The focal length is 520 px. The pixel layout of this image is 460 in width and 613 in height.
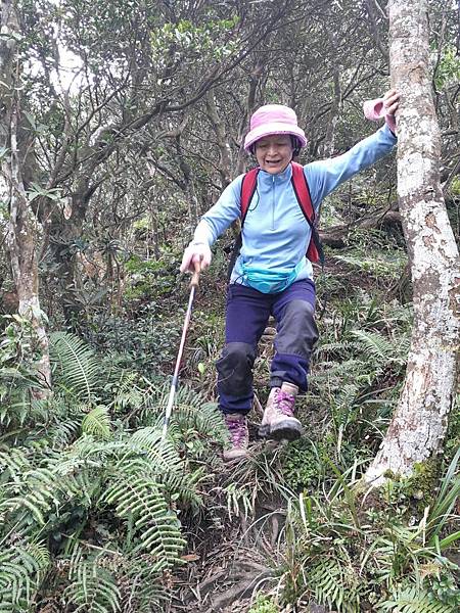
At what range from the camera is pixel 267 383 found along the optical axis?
176 inches

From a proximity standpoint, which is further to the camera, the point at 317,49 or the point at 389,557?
the point at 317,49

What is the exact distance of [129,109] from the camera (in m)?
5.07

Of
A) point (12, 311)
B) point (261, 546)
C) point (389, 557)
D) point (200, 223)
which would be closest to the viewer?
point (389, 557)

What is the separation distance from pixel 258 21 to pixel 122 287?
327cm

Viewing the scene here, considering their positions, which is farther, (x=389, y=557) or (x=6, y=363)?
(x=6, y=363)

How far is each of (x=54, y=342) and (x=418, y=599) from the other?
10.4ft

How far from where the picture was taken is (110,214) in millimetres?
6371

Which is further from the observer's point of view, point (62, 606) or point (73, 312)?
point (73, 312)

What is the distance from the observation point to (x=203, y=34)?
4.55 m

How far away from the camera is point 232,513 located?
3.26m

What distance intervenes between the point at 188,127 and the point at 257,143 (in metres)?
3.91

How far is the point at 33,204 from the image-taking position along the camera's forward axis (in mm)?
4824

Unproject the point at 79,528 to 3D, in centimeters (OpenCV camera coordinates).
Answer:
(-81, 120, 283)

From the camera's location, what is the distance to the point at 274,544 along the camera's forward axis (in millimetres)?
3084

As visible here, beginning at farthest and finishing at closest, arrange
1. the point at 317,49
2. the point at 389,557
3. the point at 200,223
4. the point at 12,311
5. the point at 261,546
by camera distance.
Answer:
the point at 317,49 > the point at 12,311 > the point at 200,223 > the point at 261,546 > the point at 389,557

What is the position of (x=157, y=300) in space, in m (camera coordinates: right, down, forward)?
(-0.88, -0.07, 6.36)

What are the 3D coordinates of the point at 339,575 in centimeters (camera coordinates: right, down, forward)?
(53, 130, 253)

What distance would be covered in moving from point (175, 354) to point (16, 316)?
6.47ft

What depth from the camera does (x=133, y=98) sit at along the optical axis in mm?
5148

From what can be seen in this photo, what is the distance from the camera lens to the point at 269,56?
21.2ft

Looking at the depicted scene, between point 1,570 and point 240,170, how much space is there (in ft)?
17.7

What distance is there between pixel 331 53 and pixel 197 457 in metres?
5.62
